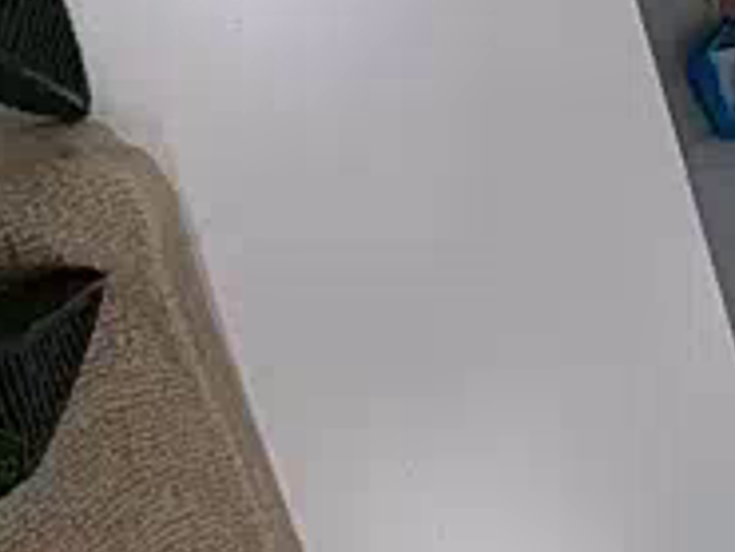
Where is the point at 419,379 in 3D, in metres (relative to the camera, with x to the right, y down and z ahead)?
(0.015, 0.029, 0.253)

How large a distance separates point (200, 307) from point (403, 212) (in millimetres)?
72

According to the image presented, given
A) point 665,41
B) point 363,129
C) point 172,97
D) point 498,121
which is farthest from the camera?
point 665,41

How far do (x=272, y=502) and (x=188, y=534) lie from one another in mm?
25

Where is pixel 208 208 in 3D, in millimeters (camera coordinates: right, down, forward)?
(-40, -17, 217)

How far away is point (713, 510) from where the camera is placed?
0.33 meters

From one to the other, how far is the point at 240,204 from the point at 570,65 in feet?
0.47

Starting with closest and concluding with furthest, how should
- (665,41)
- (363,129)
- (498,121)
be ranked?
(363,129), (498,121), (665,41)

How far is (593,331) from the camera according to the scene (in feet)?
0.98

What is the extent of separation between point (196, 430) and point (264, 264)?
47 millimetres

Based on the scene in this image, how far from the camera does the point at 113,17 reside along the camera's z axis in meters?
0.20

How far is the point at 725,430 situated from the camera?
0.34 meters

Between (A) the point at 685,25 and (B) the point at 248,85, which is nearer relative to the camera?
(B) the point at 248,85

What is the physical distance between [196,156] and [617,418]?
6.94 inches

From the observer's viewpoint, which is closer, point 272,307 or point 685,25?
point 272,307

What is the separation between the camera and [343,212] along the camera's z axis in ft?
0.79

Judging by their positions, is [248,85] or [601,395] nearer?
[248,85]

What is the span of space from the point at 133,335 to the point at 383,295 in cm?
8.0

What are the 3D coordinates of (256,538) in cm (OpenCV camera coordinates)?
(-2.7, 6.3, 21.3)

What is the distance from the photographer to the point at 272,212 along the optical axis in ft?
0.75

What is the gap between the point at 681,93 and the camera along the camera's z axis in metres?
1.75

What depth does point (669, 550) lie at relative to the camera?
316mm

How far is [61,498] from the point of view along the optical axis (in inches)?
7.30
